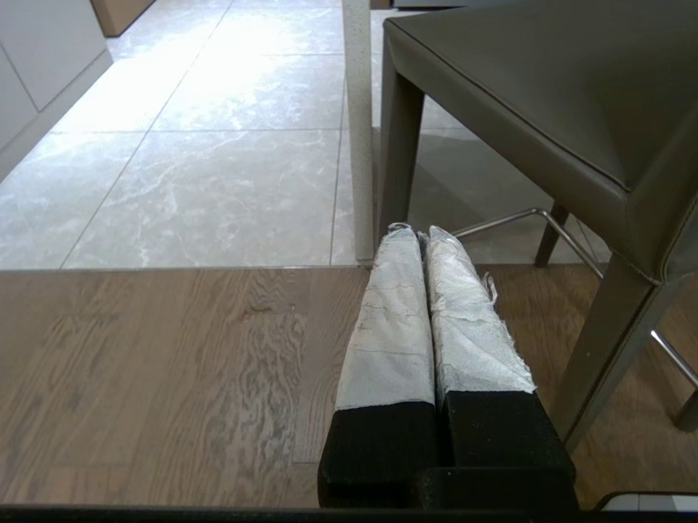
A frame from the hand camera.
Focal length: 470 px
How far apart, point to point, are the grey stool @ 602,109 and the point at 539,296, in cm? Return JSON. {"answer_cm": 64.3}
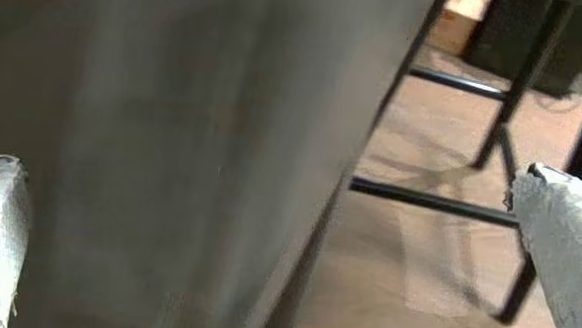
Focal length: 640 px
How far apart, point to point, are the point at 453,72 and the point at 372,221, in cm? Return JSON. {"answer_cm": 65.3}
